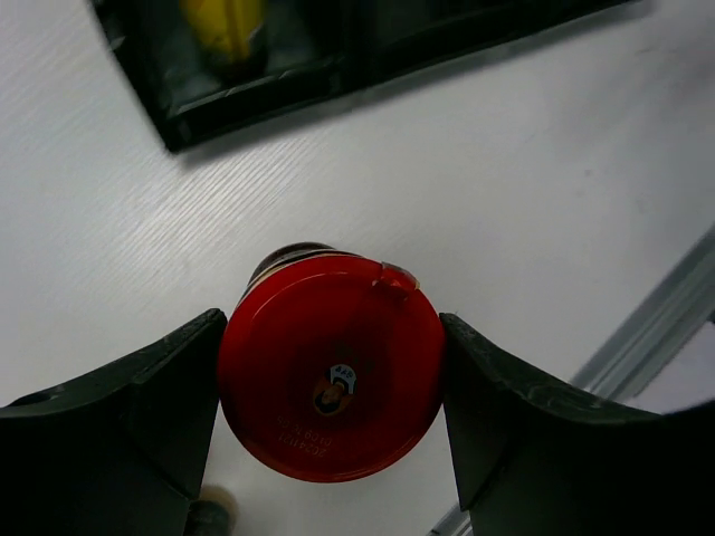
* **camera range to pixel (146,136):** 11 inches.
* **distance camera to pixel (412,131):** 12 inches.
* **depth to pixel (321,40):** 10 inches.
